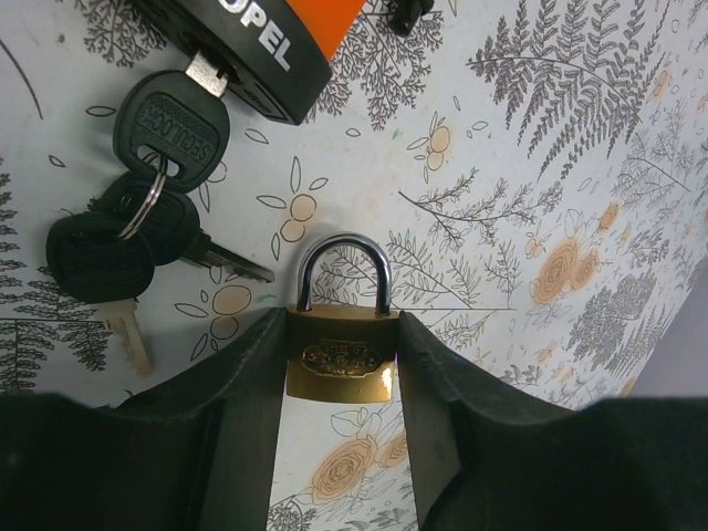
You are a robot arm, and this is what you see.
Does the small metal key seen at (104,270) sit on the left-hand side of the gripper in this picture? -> yes
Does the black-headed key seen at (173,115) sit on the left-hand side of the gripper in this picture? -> yes
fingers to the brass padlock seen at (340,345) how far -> 1.0 cm
